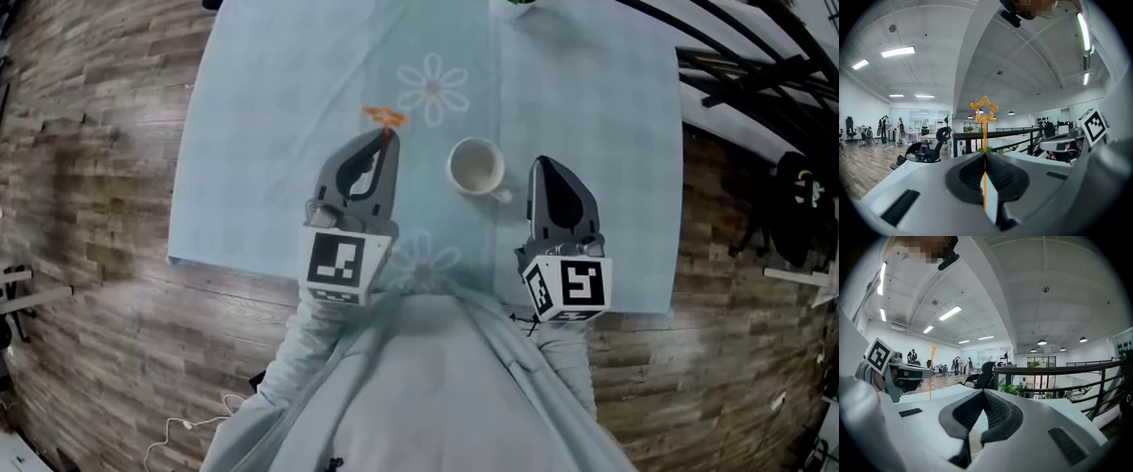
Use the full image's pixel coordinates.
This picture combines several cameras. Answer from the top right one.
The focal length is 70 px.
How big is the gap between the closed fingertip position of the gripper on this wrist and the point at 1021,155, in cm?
78.0

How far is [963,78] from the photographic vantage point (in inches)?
55.96

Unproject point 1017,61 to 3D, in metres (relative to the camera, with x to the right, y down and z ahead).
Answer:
(1.278, -2.211, 2.167)

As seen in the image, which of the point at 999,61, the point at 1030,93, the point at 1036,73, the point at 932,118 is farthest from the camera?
the point at 1030,93

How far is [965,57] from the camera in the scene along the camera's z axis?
876 mm

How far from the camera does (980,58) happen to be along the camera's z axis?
208.3cm

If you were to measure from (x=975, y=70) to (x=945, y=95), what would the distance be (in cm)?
308.1

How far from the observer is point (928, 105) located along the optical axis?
386.9cm

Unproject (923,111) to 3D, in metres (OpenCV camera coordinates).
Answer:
(-4.096, -0.419, 3.663)

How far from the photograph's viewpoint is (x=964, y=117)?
650.5cm

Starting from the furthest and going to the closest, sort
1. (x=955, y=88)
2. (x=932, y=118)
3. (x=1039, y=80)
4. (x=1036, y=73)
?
(x=932, y=118) > (x=1039, y=80) > (x=1036, y=73) > (x=955, y=88)

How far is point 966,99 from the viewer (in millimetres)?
5271

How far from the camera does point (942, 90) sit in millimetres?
3954

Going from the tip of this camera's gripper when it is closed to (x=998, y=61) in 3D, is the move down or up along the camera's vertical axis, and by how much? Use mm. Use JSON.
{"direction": "up", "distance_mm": 2234}

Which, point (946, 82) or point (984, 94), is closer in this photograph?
point (946, 82)

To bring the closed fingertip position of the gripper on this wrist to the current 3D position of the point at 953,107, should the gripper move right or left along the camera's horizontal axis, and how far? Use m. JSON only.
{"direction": "left", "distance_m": 1.656}

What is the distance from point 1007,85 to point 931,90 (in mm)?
4799

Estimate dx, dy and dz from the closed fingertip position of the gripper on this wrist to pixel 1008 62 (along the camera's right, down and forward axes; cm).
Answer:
(92.6, -223.5, 215.1)

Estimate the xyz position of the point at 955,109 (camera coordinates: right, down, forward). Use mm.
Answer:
(-1683, -487, 3707)

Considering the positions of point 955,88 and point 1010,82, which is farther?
point 1010,82

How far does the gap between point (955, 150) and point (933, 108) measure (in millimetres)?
4726

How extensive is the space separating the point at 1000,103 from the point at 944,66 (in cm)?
512.3

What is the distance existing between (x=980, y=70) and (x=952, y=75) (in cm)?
145.8

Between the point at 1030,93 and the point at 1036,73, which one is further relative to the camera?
the point at 1030,93

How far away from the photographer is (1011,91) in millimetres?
4336

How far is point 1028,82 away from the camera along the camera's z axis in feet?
11.070

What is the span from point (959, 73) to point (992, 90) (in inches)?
131.95
